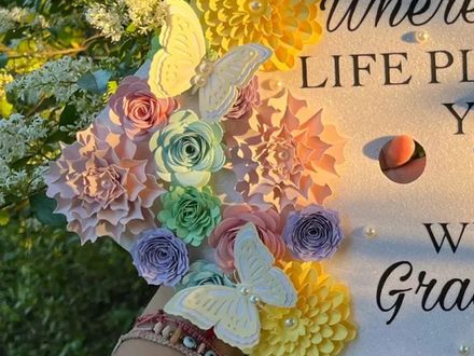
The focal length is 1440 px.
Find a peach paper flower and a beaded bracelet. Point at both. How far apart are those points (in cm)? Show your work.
Peach paper flower: at (103, 186), depth ≈ 74.6 cm
Beaded bracelet: at (186, 346), depth ≈ 73.8 cm
Offset in the image plane ≈ 9.3 cm
Depth offset = 74.6 - 73.8 = 0.8 cm
Total distance = √(offset in the image plane² + depth offset²) = √(9.3² + 0.8²) = 9.3 cm
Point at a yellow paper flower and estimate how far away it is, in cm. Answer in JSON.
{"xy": [260, 2], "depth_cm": 75.4}
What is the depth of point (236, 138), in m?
0.754
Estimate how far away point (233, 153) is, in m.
0.756
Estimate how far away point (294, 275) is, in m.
0.749
